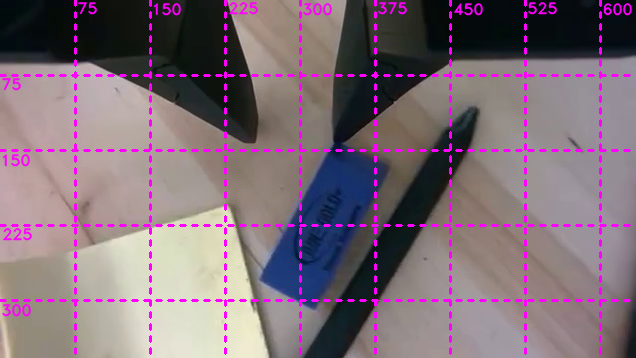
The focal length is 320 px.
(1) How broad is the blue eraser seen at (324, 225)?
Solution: 1.8 cm
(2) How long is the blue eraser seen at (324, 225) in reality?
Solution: 4.7 cm
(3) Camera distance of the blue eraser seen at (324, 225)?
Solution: 9.4 cm
